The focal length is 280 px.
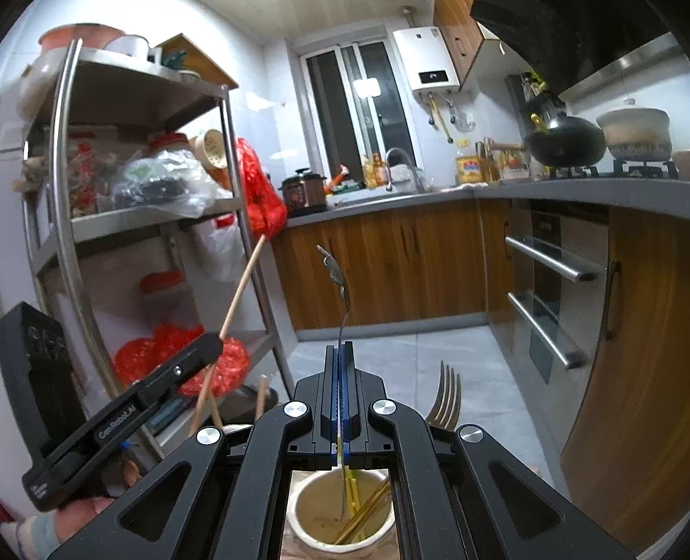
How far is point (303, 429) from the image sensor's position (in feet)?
0.243

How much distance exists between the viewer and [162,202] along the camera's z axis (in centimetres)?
45.9

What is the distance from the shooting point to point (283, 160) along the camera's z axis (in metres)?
1.884

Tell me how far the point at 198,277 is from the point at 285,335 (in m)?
0.786

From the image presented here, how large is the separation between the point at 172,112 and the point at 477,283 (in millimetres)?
1611

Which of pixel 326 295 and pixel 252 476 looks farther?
pixel 326 295

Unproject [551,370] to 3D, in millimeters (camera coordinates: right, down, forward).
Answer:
(596, 257, 612)

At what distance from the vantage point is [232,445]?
69mm

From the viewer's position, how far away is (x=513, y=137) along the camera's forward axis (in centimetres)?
138.1

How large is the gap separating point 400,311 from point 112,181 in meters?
1.475

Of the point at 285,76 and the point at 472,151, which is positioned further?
the point at 285,76

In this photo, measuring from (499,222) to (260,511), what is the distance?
1211 millimetres

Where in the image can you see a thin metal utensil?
(340, 284)

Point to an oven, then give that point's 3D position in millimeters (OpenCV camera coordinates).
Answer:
[553, 293], at (562, 33, 599)

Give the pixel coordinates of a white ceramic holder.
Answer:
[376,546]

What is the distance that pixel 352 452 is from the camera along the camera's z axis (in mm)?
67

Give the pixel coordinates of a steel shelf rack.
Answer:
[67, 211]

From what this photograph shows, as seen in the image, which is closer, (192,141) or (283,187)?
(192,141)

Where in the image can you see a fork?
(444, 400)

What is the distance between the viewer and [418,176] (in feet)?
5.751

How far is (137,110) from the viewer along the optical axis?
21.07 inches

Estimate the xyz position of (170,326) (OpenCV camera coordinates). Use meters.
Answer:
(-0.485, 0.127, 0.662)
